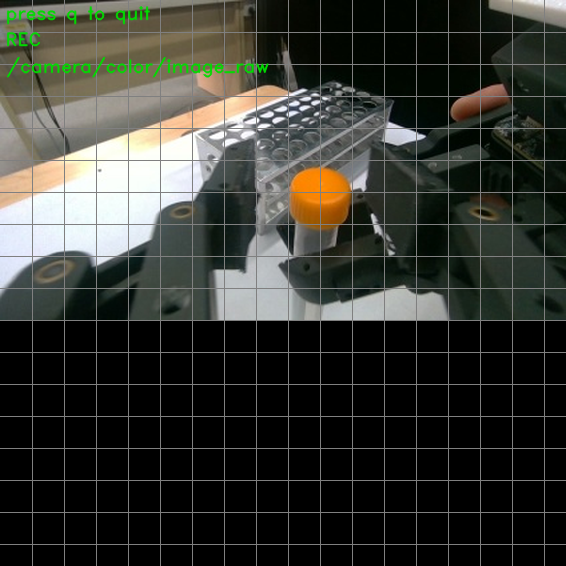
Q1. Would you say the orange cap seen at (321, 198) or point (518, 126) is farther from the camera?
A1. Point (518, 126)

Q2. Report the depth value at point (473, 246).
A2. Approx. 0.060 m

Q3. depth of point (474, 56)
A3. Approx. 0.877 m

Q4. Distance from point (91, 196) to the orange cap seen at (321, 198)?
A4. Approx. 0.331 m

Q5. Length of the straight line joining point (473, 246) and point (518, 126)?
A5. Approx. 0.086 m

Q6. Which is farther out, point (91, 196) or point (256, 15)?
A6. Point (256, 15)

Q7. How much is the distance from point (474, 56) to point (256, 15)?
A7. Approx. 0.971 m

